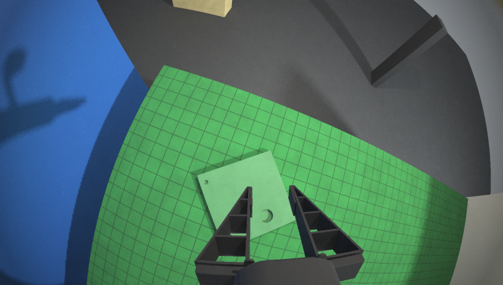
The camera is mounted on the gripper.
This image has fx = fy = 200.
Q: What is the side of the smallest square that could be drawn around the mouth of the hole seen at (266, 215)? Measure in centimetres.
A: 3.2 centimetres
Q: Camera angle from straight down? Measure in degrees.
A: 16°
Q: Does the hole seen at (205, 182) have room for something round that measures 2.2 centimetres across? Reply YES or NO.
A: NO
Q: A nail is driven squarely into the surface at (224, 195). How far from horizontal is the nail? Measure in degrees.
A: 90°
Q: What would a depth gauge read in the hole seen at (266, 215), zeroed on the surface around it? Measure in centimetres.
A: 0.7 centimetres
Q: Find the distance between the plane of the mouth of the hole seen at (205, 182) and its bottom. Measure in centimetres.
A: 0.4 centimetres
